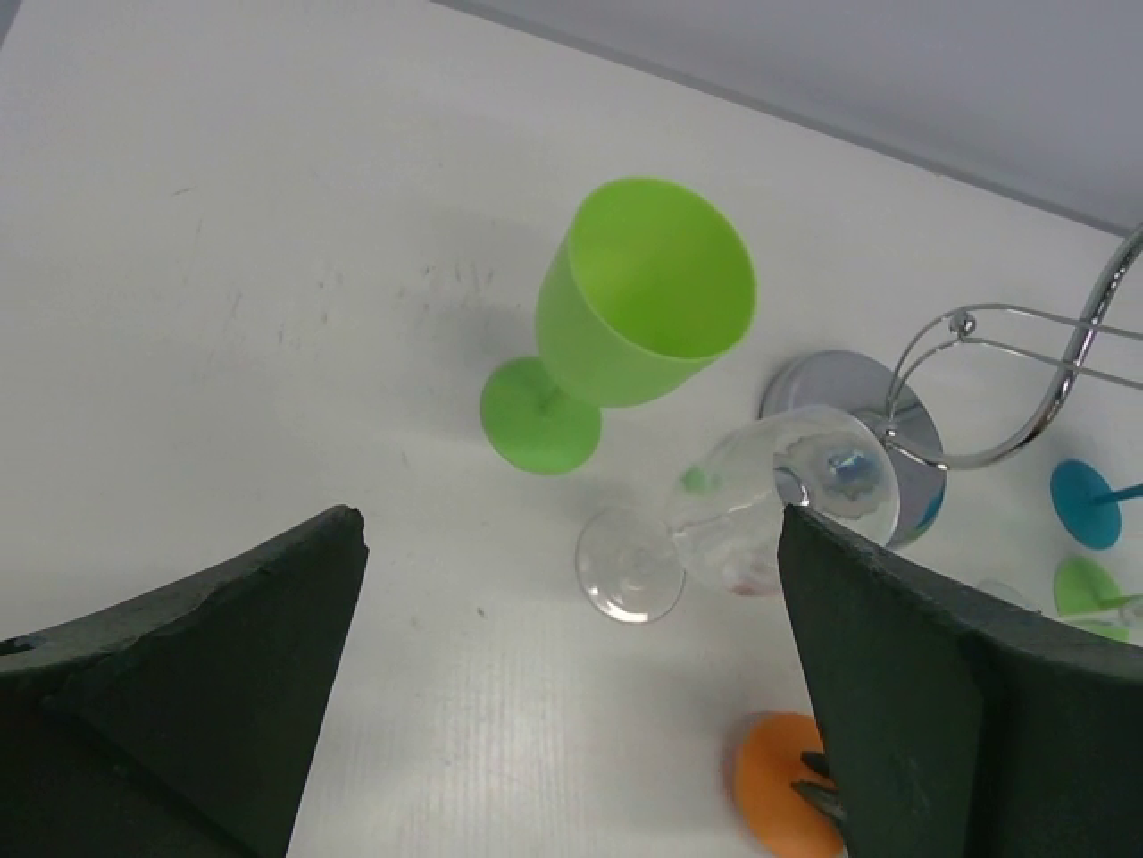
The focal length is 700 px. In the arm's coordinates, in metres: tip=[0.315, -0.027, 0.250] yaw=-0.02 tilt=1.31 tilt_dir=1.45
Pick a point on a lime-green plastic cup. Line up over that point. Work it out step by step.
Lime-green plastic cup: pixel (645, 302)
Where the gripper would land: (410, 645)
Gap right in the image ~ 0.081 m
Gap up in the image ~ 0.153 m
Image right, in the arm's axes = (cos(yaw), sin(yaw)) = (cos(-0.02), sin(-0.02)) = (1.000, -0.020)
Image up, in the arm's axes = (-sin(yaw), cos(yaw)) = (0.020, 1.000)
Move = gap right * image right + gap up * image up = 0.081 * (1.000, -0.020) + 0.153 * (0.020, 1.000) = (0.084, 0.151) m
Goal = tip + move = (0.315, -0.027) + (0.084, 0.151) = (0.399, 0.124) m
Distance to move = sqrt(0.084**2 + 0.151**2) = 0.173 m
Lined up before moving (within 0.02 m)? 0.173 >= 0.02, so no
